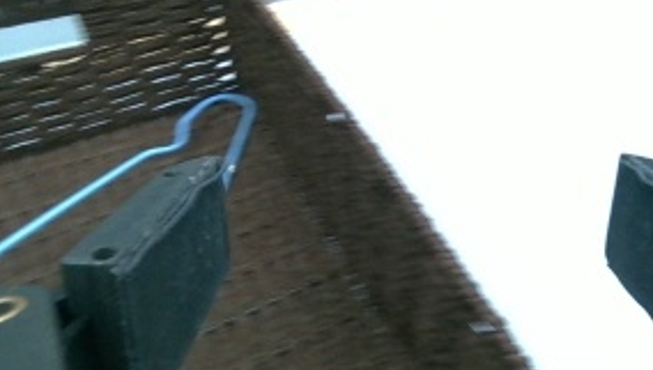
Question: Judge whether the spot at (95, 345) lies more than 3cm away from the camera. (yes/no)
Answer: Yes

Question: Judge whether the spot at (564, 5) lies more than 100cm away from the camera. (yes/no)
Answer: No

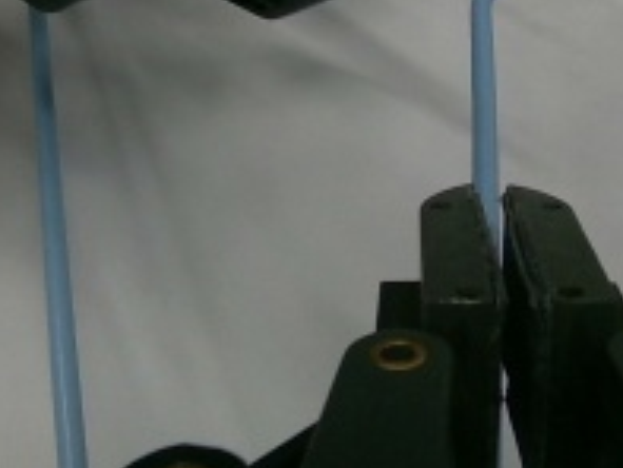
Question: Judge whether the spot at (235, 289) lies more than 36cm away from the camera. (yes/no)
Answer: No

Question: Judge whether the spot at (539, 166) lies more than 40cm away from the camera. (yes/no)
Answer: No

